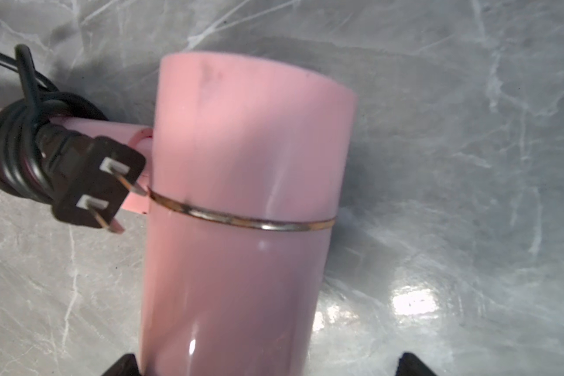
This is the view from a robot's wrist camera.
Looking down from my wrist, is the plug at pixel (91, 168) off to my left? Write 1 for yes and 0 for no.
1
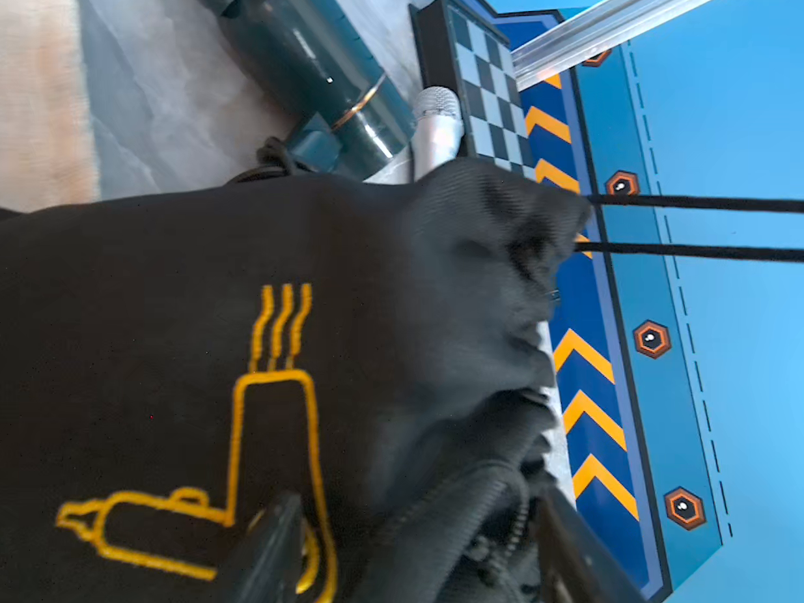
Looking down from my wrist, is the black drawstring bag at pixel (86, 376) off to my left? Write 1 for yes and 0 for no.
1
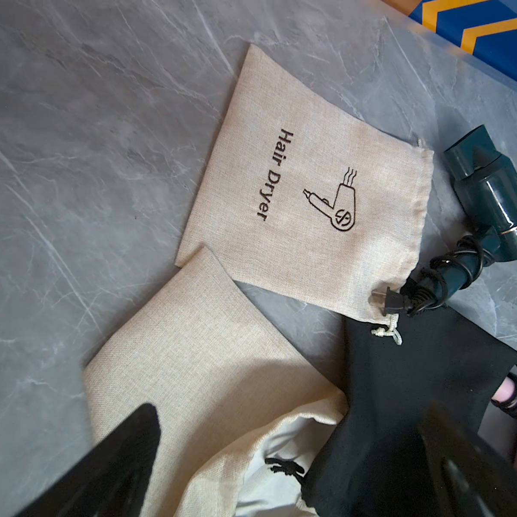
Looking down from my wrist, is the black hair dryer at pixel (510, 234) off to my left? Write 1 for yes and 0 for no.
0
